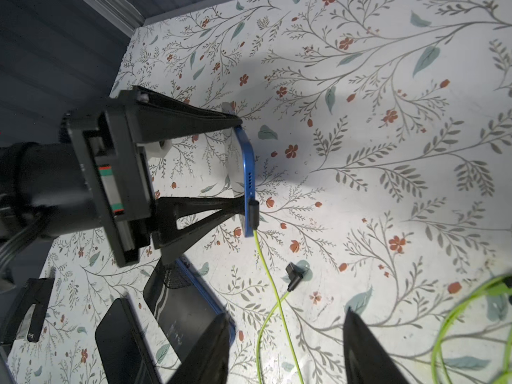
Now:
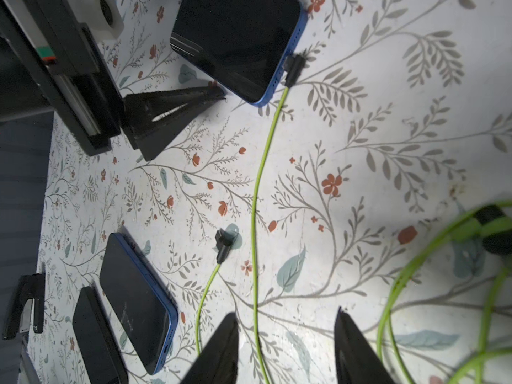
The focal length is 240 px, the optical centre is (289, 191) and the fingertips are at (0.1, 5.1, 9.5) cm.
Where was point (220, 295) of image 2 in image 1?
[285, 318]
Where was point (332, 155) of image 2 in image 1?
[398, 223]
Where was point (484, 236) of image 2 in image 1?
[509, 295]
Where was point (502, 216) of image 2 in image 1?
out of view
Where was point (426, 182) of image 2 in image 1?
[468, 254]
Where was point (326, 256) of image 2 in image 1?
[390, 296]
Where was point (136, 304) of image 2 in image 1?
[188, 319]
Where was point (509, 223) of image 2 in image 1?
out of view
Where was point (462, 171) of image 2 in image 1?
[493, 251]
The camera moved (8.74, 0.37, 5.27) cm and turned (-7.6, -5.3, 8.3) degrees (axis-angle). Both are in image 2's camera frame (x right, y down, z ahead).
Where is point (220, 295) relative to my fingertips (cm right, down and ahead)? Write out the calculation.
In image 1: (285, 318)
Lens distortion: small
With the camera's turn undone = (285, 318) rotated by (7.6, 5.3, -8.3) degrees = (322, 278)
Parallax in x = 322 - 220 = 102 px
Pixels from centre = 322 - 289 = 33 px
Depth = (focal length · move right - pixels from centre · move ahead) / parallax = (240 · 8.74 - 33 · 5.27) / 102 = (2097.6 - 173.91) / 102 = 1923.69 / 102 = 18.9 cm
Right of the camera ≈ -5.4 cm
Down from the camera ≈ 7.6 cm
From the fingertips = (right, down, depth) - fingertips = (-5.4, 7.6, 18.9) - (0.1, 5.1, 9.5) = (-5.5, 2.5, 9.4) cm
Is that point where the fingertips would close? no
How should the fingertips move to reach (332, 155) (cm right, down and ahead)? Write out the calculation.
In image 1: (398, 223)
Lens distortion: small
With the camera's turn undone = (398, 223) rotated by (7.6, 5.3, -8.3) degrees = (427, 173)
Parallax in x = 427 - 332 = 95 px
Pixels from centre = 427 - 289 = 138 px
Depth = (focal length · move right - pixels from centre · move ahead) / parallax = (240 · 8.74 - 138 · 5.27) / 95 = (2097.6 - 727.26) / 95 = 1370.34 / 95 = 14.4 cm
Right of the camera ≈ 2.6 cm
Down from the camera ≈ -2.0 cm
From the fingertips = (right, down, depth) - fingertips = (2.6, -2.0, 14.4) - (0.1, 5.1, 9.5) = (2.5, -7.1, 4.9) cm
Is that point where the fingertips would close? no
